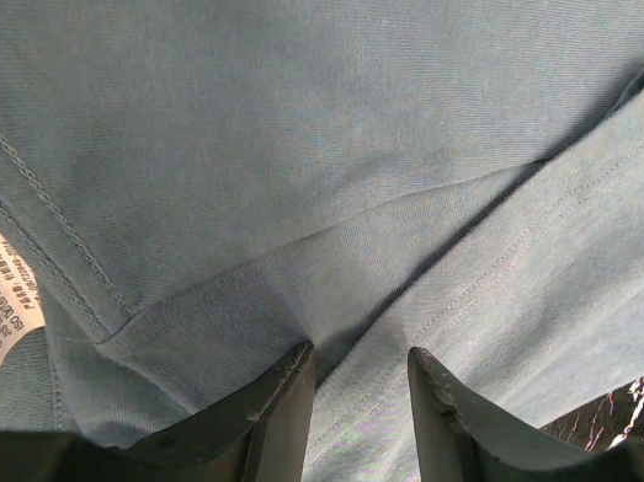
Query: How far does the arm still need to advance before the fingertips are even with the shirt at (338,148)? Answer in a sentence.
Result: The approach-axis offset between the TCP and the shirt at (338,148) is 3.1 centimetres.
Query: Could you work out how far sideways the hand has to go to line up with the white label at (3,293)? Answer in a sentence.
Result: The lateral offset of the white label at (3,293) from the gripper fingertips is 8.2 centimetres left.
Query: Estimate how far the shirt at (338,148) sits to the left or right of the gripper tips. Answer in a sentence.
Result: The TCP must translate sideways to align with the shirt at (338,148), by 0.5 centimetres left.
